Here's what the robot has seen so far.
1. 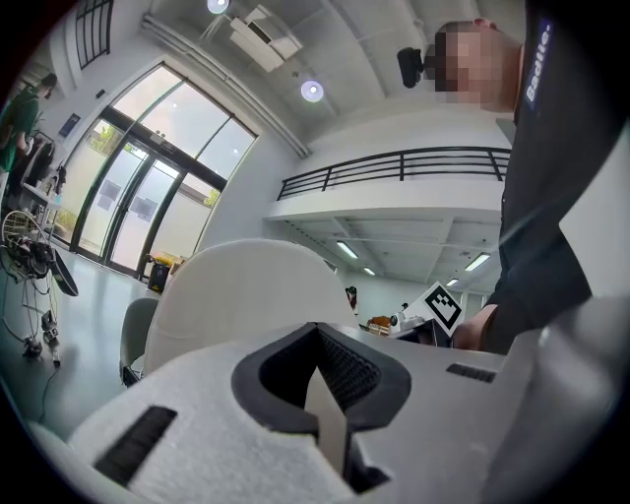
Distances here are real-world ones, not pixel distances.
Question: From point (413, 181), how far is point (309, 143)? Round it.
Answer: 3.7 m

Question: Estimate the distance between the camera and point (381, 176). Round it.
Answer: 2.2 m

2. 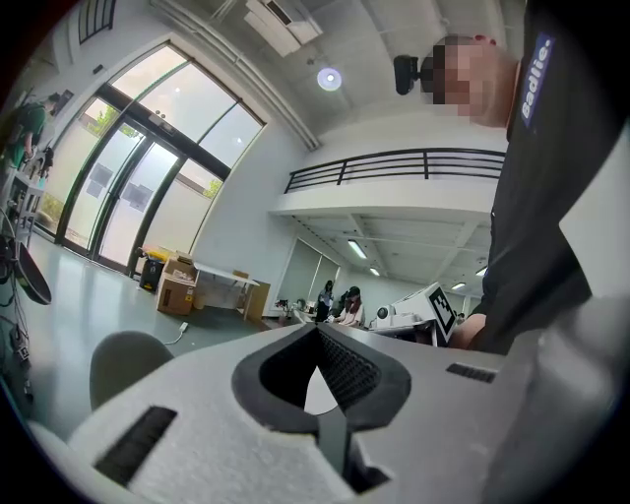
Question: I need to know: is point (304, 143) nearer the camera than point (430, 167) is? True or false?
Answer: false

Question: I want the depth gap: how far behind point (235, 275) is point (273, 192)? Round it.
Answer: 0.7 m

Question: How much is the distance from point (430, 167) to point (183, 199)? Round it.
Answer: 4.3 m

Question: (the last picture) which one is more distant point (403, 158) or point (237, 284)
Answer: point (237, 284)

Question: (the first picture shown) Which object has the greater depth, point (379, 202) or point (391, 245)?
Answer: point (391, 245)

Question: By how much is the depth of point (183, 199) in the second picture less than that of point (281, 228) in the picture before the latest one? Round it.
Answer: 2.0 m

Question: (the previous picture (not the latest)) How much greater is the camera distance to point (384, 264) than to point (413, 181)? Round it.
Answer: 3.4 m

